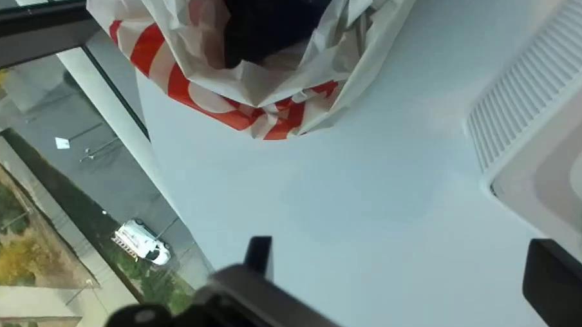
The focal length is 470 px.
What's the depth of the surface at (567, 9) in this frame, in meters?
0.428 meters

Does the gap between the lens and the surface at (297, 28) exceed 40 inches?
No

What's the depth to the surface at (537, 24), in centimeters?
45.6 centimeters

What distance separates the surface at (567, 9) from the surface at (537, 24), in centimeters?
3.1 centimeters

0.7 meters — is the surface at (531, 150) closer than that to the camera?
Yes

